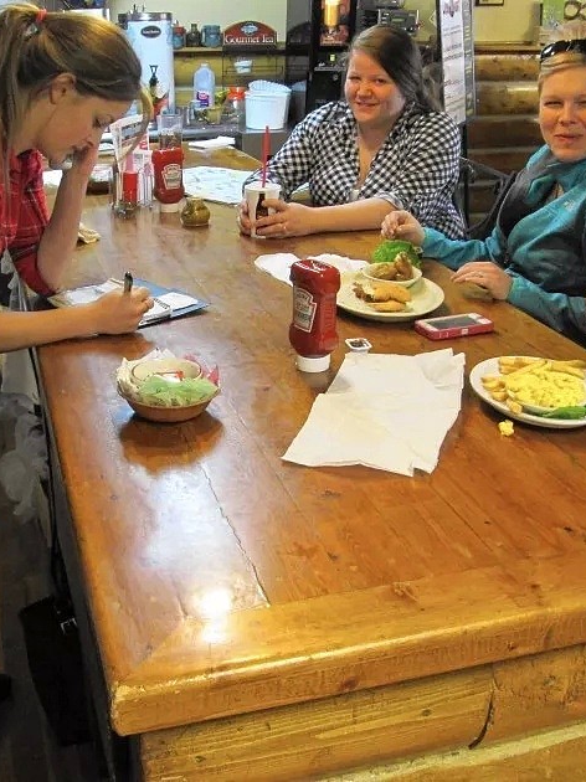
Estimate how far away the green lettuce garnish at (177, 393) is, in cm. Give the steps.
Endpoints: (136, 390), (217, 393)
Actual size ≈ 11.8 cm
Size in the image = sqrt((217 - 136)^2 + (393 - 390)^2) = 81 px
Focal length ≈ 890 px
Distance from the camera = focal length * actual size / size in the image = 890 * 11.8 / 81 = 129.7 cm
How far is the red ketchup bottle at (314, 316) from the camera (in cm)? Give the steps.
Endpoints: (315, 259), (313, 374)
Actual size ≈ 18.9 cm
Size in the image = sqrt((315 - 313)^2 + (374 - 259)^2) = 115 px
Distance from the camera = focal length * actual size / size in the image = 890 * 18.9 / 115 = 146.3 cm
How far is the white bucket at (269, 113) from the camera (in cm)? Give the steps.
Endpoints: (244, 110), (287, 110)
Actual size ≈ 22.8 cm
Size in the image = 287 - 244 = 43 px
Distance from the camera = focal length * actual size / size in the image = 890 * 22.8 / 43 = 471.9 cm
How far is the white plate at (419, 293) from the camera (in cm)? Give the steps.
Endpoints: (337, 295), (443, 303)
Actual size ≈ 21.3 cm
Size in the image = sqrt((443 - 337)^2 + (303 - 295)^2) = 106 px
Distance from the camera = focal length * actual size / size in the image = 890 * 21.3 / 106 = 178.8 cm
